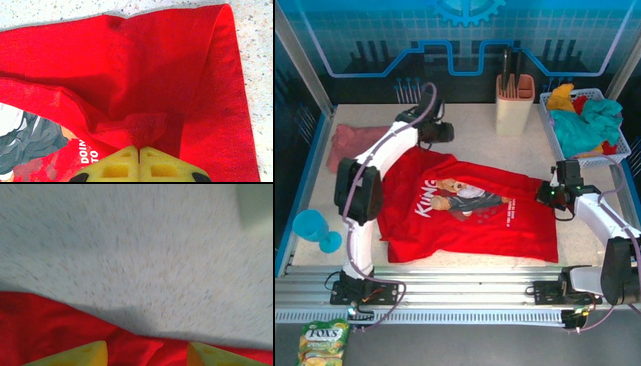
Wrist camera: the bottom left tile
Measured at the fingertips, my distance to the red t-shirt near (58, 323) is 136 millimeters.
